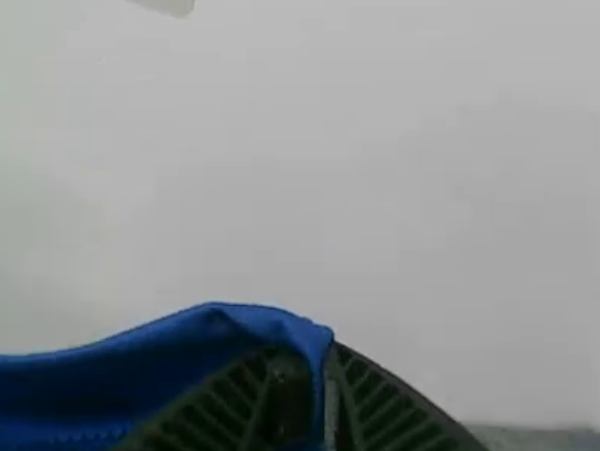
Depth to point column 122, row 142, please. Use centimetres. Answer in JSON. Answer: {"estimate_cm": 51.8}
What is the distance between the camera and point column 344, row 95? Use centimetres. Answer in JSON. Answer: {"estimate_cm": 52.0}
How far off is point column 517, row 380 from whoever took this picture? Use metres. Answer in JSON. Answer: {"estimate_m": 0.666}
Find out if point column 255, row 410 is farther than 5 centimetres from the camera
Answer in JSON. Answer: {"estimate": true}
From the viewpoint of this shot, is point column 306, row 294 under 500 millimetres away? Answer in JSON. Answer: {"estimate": false}
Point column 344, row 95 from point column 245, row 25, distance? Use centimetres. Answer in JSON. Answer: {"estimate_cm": 8.8}
